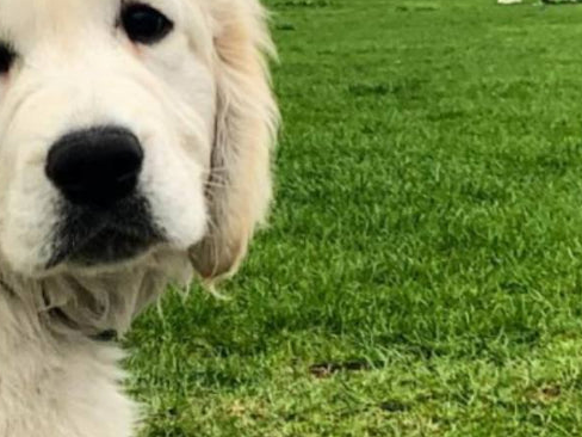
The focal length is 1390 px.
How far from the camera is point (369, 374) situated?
18.2ft

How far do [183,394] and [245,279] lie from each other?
5.12 feet

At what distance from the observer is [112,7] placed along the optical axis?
2.34 m

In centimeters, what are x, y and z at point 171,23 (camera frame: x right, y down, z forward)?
(-21, -34, 245)

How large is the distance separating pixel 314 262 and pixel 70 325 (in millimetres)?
4795

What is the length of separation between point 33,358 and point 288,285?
4493mm

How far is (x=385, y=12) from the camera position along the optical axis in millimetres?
27615

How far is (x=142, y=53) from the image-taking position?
7.84ft

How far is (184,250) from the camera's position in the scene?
95.1 inches

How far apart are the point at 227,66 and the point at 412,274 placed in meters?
4.38

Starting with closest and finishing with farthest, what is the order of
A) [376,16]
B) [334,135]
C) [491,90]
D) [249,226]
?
1. [249,226]
2. [334,135]
3. [491,90]
4. [376,16]

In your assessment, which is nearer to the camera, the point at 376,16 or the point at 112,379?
the point at 112,379

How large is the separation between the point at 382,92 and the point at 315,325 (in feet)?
28.0

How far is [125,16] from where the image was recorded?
237cm

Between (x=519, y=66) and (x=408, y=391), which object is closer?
(x=408, y=391)

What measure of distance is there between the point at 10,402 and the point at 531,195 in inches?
281

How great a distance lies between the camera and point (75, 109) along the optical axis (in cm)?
218

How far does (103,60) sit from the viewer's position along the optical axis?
7.44ft

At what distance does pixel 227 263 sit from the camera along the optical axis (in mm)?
2616

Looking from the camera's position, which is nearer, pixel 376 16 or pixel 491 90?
pixel 491 90

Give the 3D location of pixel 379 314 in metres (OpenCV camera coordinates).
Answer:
(0.38, 0.42, 6.22)

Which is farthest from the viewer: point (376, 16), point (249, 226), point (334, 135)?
point (376, 16)

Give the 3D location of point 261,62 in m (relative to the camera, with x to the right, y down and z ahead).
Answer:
(-0.06, -0.30, 2.74)
